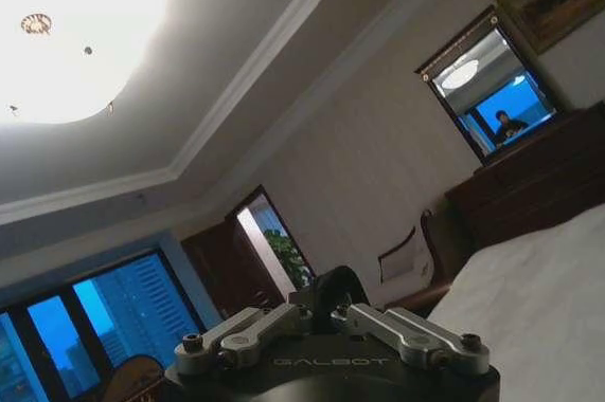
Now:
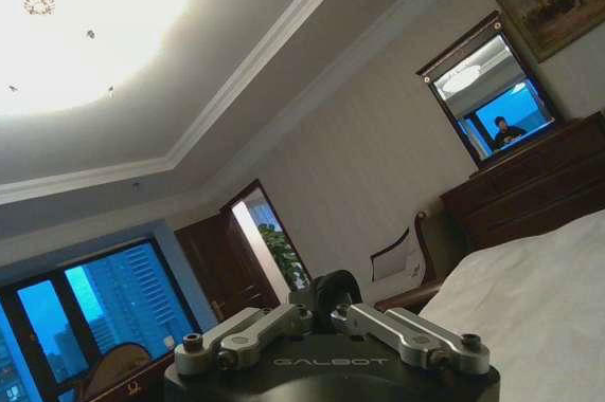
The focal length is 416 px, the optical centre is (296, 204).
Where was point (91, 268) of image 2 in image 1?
[100, 281]
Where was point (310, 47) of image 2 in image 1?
[307, 50]
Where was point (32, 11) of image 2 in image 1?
[29, 30]
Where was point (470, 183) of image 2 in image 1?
[475, 179]
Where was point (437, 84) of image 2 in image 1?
[436, 81]
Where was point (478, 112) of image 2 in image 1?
[479, 107]
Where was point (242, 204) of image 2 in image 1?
[246, 211]
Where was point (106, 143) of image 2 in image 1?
[108, 156]
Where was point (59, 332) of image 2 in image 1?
[71, 347]
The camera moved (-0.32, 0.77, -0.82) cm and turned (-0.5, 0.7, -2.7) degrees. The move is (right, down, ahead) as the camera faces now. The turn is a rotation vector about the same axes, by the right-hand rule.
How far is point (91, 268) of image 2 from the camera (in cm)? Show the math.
Match in image 1: (100, 281)
Lens distortion: small
Without the rotation = (100, 281) rotated by (0.5, -0.7, 2.7) degrees = (91, 268)
Disparity in x = 91 - 91 = 0 px, too small to triangulate
Estimated depth: about 512.8 cm
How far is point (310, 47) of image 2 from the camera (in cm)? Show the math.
Match in image 1: (307, 50)
Lens distortion: small
Without the rotation = (307, 50) rotated by (0.5, -0.7, 2.7) degrees = (309, 46)
Disparity in x = 309 - 310 = -1 px, too small to triangulate
Estimated depth: about 343.6 cm
